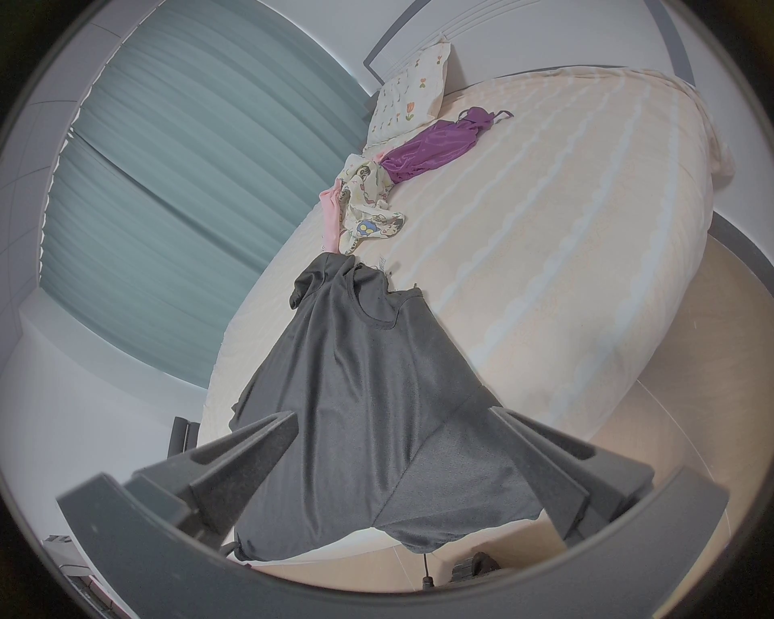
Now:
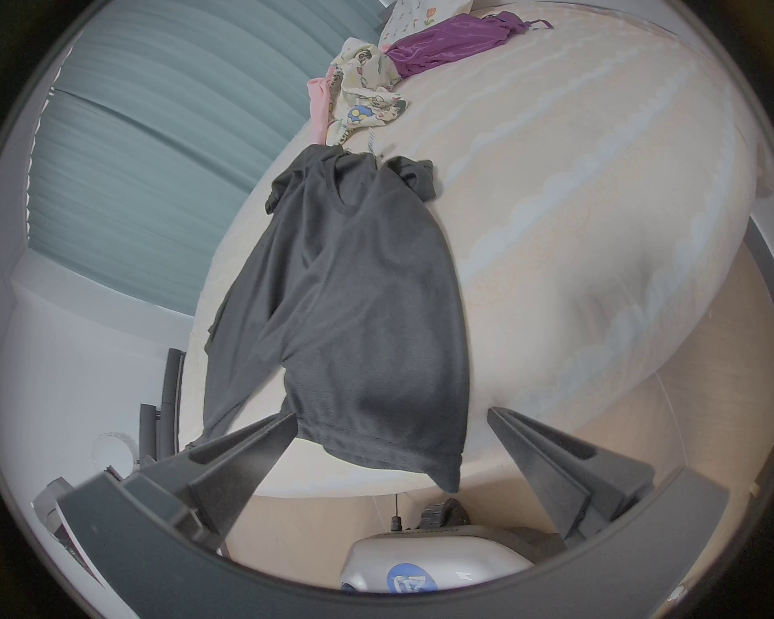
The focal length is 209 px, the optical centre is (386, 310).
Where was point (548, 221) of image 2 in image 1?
[508, 336]
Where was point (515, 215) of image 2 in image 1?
[487, 333]
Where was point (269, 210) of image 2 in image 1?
[293, 306]
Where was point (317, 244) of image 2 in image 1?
[346, 346]
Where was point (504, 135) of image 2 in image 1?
[479, 263]
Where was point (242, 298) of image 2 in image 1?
[272, 382]
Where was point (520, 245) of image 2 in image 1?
[490, 355]
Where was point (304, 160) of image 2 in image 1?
[322, 265]
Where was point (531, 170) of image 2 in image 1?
[497, 296]
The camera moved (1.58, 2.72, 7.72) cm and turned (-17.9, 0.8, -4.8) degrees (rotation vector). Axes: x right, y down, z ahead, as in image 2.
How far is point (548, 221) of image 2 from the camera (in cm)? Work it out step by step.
Match in image 1: (508, 336)
Lens distortion: too large to triangulate
Depth by eye ≈ 8.9 cm
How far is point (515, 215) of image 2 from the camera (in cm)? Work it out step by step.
Match in image 1: (487, 333)
Lens distortion: too large to triangulate
Depth by eye ≈ 10.1 cm
